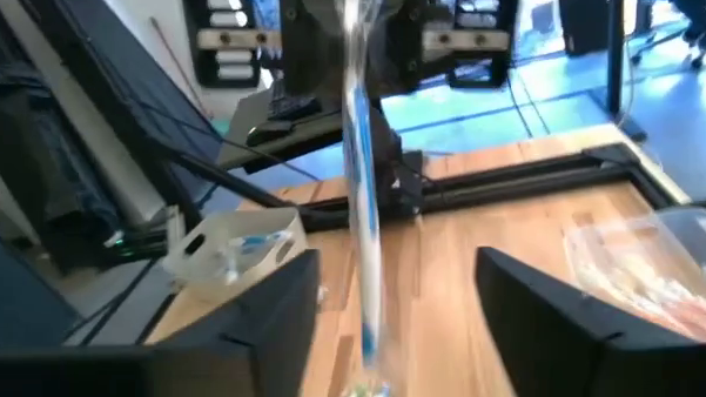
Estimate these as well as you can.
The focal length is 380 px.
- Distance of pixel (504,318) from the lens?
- roughly 8.7 cm
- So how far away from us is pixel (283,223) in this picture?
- roughly 61.6 cm
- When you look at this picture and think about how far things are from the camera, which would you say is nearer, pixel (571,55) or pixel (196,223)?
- pixel (196,223)
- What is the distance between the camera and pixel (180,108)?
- roughly 320.5 cm
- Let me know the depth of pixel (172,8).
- roughly 329.4 cm
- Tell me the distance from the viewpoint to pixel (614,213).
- roughly 49.2 cm
